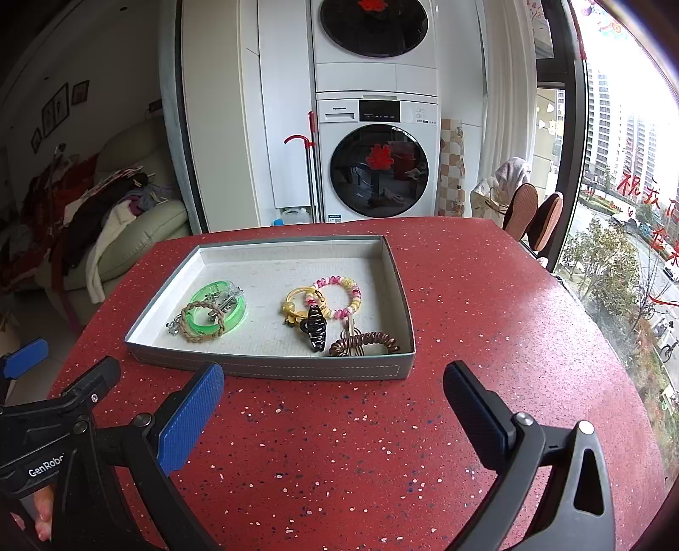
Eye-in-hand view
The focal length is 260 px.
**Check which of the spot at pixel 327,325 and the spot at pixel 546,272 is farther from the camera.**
The spot at pixel 546,272

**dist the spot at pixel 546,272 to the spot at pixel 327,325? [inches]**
14.5 in

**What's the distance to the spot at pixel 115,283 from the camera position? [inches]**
32.1 in

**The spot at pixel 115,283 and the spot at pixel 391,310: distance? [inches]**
43.8 in

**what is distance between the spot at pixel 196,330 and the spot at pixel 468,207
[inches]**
59.8 in

